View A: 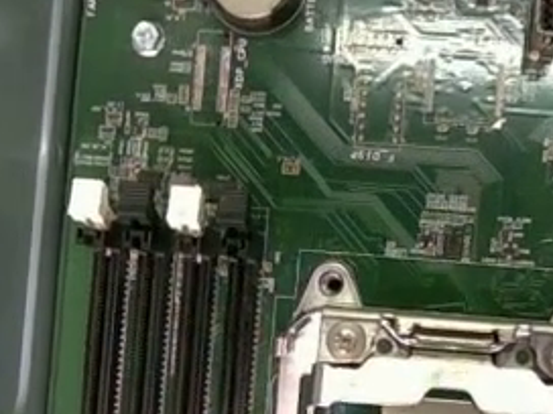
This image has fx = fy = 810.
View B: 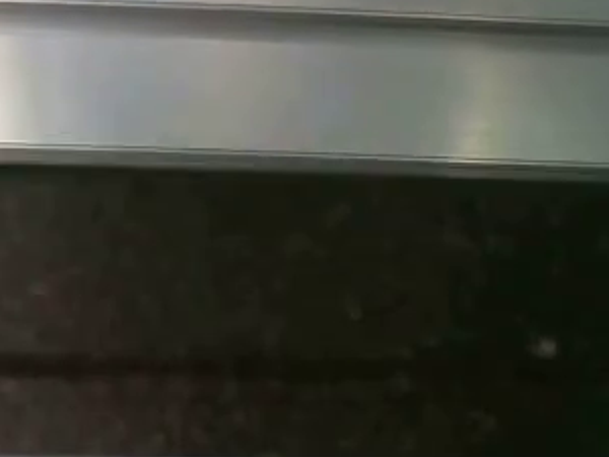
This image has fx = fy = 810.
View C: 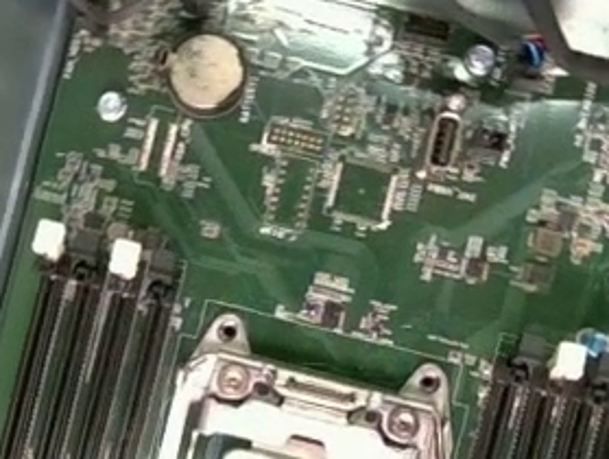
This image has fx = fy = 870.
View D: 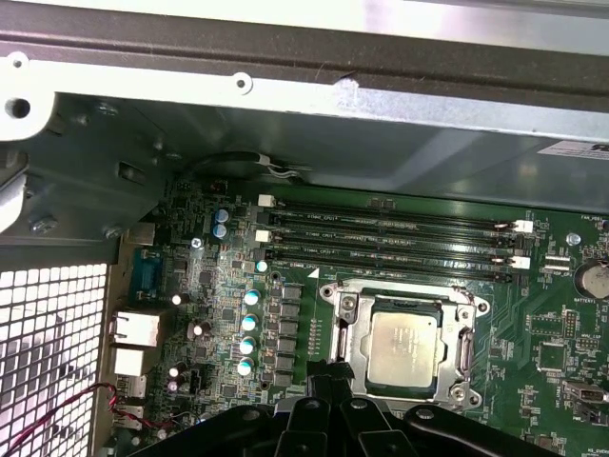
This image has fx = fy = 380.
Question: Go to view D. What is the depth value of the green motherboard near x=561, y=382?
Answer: 8.8 inches

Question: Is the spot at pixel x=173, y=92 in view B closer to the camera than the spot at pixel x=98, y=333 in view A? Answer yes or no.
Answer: no

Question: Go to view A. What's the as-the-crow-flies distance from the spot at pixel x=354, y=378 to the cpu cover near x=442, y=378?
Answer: 0.7 inches

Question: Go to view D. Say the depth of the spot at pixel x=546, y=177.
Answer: 6.3 inches

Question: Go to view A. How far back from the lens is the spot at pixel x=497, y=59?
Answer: 7.0 inches

